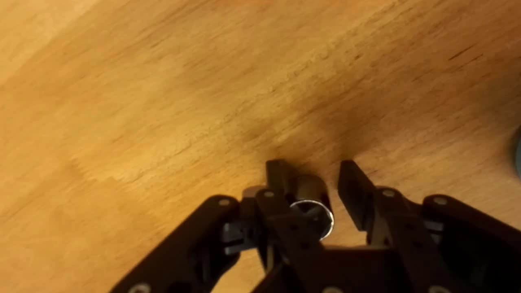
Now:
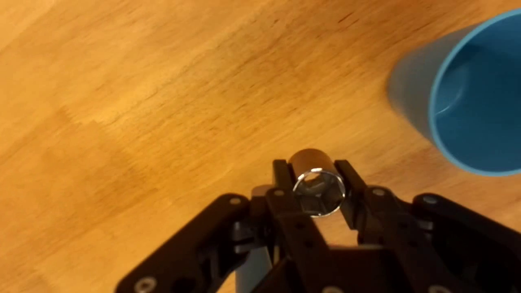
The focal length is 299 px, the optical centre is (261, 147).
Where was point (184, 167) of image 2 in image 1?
hidden
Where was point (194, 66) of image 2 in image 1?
[240, 115]
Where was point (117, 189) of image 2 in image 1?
[140, 254]
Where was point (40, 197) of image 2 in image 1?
[51, 258]
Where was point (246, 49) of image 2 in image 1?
[313, 95]
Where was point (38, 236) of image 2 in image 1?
out of view
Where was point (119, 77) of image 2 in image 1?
[142, 127]
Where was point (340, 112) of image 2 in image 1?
[437, 177]
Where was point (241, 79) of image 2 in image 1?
[303, 132]
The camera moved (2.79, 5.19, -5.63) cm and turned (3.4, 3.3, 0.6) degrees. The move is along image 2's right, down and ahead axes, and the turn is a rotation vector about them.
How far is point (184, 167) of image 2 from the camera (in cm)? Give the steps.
Same point in image 1: hidden, so can't triangulate
Depth ≈ 24.4 cm
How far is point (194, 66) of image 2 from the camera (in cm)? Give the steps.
Same point in image 1: (240, 115)
Lens distortion: small
Corrected for the turn = (240, 115) rotated by (-3.4, -3.3, -0.6) degrees = (222, 133)
Disparity in y = 133 - 66 = 67 px
Pixels from centre = 133 - 147 = -14 px
Depth = (focal length × move down - pixels from centre × move ahead) / disparity = (299 × 5.19 - (-14) × (-5.63)) / 67 = (1551.81 - 78.82) / 67 = 1472.99 / 67 = 22.0 cm
